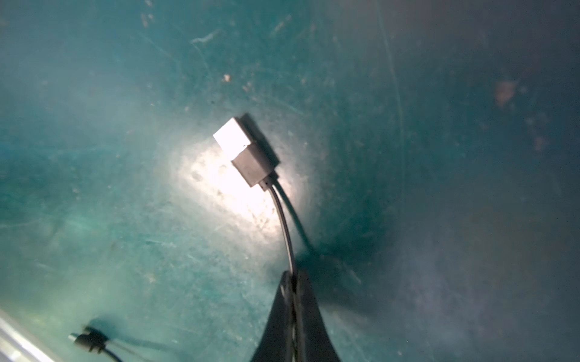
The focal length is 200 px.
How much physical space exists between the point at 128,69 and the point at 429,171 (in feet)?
0.458

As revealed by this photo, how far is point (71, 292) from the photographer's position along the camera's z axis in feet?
0.469

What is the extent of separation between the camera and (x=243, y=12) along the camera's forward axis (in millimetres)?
81

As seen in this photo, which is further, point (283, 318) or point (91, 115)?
point (91, 115)

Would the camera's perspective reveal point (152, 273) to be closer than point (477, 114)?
No

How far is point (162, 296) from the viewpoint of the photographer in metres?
0.123

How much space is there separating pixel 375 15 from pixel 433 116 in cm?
3.9

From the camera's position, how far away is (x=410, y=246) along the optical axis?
0.084m

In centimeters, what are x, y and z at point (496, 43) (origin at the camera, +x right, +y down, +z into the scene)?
(6.7, -3.8, 6.5)

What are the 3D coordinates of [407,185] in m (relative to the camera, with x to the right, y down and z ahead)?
(0.046, 0.005, 0.079)

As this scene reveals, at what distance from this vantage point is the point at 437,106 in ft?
0.237

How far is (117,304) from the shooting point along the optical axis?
0.134 m

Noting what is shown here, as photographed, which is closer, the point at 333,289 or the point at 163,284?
the point at 333,289

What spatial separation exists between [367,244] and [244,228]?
58mm

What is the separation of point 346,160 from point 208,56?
2.82 inches

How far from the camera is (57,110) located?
4.44 inches

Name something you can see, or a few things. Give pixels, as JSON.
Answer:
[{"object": "USB cable", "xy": [284, 225]}]

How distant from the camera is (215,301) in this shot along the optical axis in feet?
0.374
